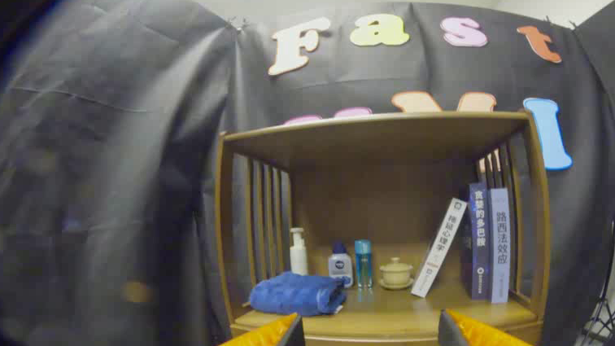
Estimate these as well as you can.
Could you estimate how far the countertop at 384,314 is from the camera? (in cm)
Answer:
41.3 cm
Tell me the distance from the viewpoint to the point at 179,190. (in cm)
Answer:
81.1 cm
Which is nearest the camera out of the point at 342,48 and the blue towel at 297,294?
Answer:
the blue towel at 297,294
